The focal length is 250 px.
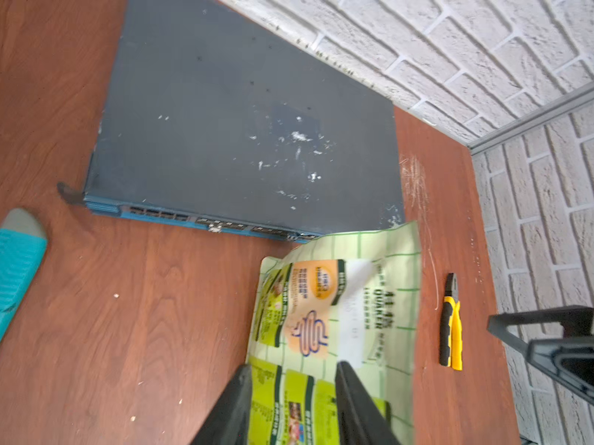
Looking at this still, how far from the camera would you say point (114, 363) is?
238mm

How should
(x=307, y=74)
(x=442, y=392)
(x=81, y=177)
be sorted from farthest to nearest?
(x=442, y=392) → (x=307, y=74) → (x=81, y=177)

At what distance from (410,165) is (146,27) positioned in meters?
0.512

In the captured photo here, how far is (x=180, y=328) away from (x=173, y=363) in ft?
0.108

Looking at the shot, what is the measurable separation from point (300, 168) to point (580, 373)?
307mm

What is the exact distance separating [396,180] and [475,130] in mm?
452

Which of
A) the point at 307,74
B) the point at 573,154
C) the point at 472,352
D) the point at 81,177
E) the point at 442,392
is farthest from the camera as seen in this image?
the point at 573,154

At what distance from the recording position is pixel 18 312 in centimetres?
21.4

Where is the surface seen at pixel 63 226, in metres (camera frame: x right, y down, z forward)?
(-0.229, 0.004, 0.243)

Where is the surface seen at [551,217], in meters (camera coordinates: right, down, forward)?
(0.597, -0.010, 0.587)

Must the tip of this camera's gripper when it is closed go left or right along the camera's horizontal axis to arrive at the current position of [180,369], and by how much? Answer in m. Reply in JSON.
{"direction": "left", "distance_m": 0.124}

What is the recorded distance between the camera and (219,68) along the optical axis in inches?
12.64

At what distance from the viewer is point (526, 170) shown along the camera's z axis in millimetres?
641

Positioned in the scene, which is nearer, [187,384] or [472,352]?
[187,384]

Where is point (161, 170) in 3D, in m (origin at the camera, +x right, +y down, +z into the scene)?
(-0.141, -0.051, 0.260)

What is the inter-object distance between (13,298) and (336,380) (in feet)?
0.916

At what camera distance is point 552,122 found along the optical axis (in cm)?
61.5

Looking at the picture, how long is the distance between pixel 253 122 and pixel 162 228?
16.7 cm

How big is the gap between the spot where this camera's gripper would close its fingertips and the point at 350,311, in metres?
0.094

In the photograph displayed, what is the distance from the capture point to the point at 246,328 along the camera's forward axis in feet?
1.003

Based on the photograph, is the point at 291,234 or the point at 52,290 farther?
the point at 291,234

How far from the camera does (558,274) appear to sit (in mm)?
560

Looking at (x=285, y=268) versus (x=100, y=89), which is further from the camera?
(x=100, y=89)

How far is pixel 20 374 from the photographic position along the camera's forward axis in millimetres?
206

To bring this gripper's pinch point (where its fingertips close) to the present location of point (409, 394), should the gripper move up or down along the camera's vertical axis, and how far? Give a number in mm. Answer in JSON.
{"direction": "down", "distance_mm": 38}

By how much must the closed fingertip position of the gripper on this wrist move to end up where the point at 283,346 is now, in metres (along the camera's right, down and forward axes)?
(-0.012, 0.049, 0.122)

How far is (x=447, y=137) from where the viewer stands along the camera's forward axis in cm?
67.5
